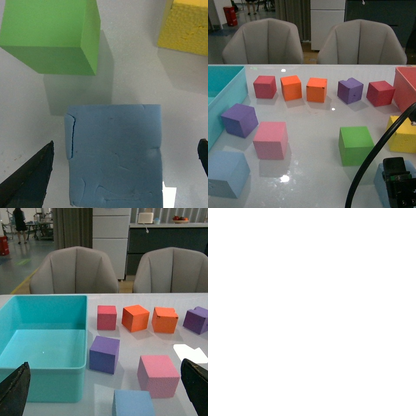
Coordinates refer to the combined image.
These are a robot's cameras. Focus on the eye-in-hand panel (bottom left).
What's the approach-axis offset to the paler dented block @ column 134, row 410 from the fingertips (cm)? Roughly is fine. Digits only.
10

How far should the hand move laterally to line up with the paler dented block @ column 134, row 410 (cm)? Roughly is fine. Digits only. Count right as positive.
+7

